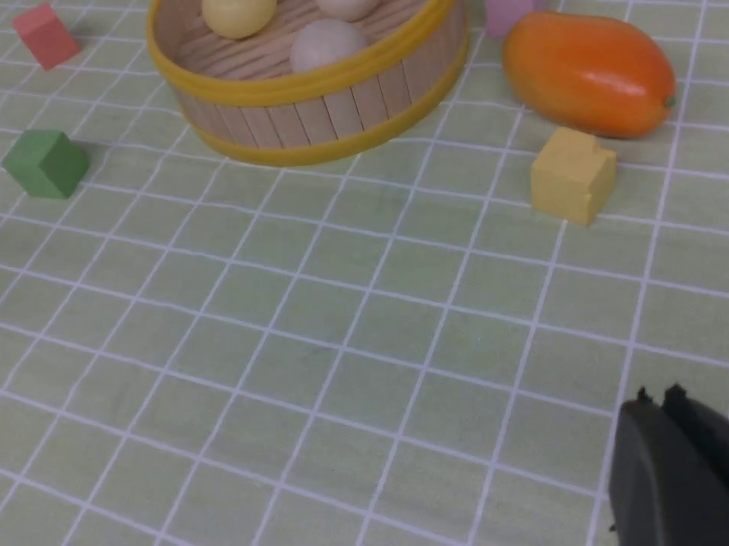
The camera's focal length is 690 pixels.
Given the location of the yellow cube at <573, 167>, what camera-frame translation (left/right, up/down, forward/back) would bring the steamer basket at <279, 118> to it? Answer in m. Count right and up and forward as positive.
0.169, -0.043, -0.068
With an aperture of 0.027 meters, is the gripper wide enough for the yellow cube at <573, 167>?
Nope
